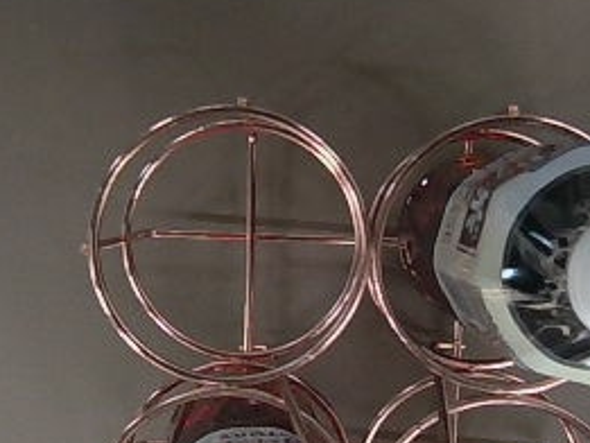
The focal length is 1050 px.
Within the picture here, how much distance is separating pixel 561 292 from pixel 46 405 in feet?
0.910

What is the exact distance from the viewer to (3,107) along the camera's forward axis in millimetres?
459

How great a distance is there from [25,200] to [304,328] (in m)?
0.131

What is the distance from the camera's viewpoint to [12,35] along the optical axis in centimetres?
45.8

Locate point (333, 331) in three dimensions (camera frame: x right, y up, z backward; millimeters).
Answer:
(16, -46, -436)

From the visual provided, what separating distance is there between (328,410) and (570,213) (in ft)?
0.655

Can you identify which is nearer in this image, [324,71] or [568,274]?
[568,274]

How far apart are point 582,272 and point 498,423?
0.713 feet

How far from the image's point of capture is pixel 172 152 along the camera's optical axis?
45.1 cm

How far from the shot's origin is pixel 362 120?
443mm

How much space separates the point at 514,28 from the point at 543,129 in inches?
1.70

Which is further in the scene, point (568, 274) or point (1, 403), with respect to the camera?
point (1, 403)

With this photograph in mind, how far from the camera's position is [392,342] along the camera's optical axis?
0.444 metres

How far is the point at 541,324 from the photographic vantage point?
0.870ft

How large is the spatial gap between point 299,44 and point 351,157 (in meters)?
0.051

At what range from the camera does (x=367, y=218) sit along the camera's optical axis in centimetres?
44.1

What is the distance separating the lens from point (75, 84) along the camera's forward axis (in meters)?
0.456

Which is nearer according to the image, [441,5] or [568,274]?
[568,274]

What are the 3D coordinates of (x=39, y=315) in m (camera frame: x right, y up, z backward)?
(-0.111, -0.041, -0.460)

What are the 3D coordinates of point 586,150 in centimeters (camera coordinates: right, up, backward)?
(7.7, 1.9, -27.8)

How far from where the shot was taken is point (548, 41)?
434 millimetres
